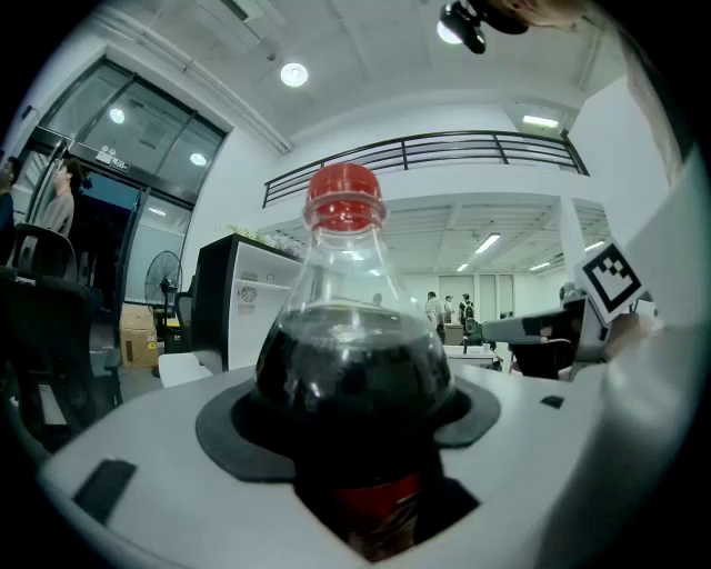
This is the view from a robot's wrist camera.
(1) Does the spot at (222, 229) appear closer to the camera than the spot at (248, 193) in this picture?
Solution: Yes
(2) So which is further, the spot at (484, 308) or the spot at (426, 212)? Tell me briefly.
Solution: Probably the spot at (484, 308).
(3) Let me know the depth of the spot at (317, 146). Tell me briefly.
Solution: 3.06 metres from the camera.
